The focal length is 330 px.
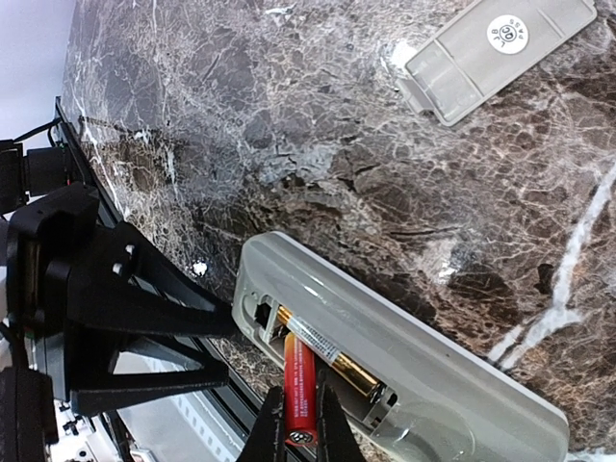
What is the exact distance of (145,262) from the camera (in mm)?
146

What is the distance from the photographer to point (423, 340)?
84mm

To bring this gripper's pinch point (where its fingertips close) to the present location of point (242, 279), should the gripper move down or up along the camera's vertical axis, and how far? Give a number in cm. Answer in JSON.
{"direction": "up", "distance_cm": 3.4}

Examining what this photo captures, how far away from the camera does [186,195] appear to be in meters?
0.176

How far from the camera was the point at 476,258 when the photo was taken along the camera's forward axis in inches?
3.29

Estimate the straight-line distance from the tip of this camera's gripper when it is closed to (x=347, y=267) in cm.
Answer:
4.7

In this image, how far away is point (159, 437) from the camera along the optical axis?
343mm

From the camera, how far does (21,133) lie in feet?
1.432

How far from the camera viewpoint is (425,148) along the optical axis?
8.8 cm

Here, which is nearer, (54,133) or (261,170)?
(261,170)

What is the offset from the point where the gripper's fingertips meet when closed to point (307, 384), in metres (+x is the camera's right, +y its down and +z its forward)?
(0.002, -0.005, 0.000)

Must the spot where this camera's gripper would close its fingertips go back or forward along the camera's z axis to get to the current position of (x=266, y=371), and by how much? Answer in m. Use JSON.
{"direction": "forward", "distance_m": 0.064}

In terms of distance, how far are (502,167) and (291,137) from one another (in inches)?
2.94

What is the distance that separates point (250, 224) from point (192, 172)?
0.052 m

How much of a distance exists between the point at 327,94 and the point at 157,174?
135mm

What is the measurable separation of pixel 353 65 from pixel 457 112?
38 mm

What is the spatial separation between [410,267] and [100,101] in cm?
31.2

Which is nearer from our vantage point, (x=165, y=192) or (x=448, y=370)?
(x=448, y=370)

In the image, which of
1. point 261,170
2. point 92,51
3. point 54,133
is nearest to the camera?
point 261,170

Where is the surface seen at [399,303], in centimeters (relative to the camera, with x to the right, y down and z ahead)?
(3.3, 2.3, 10.2)

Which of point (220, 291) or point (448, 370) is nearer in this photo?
point (448, 370)

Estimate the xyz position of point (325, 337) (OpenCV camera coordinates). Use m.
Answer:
(0.008, 0.032, 0.098)

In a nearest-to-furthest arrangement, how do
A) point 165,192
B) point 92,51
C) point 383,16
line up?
point 383,16
point 165,192
point 92,51

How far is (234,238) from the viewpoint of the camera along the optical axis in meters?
0.153

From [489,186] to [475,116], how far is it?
0.019m

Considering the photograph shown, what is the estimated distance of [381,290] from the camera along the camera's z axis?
0.349 feet

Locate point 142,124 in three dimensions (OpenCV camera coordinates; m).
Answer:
(-0.108, -0.074, 0.202)
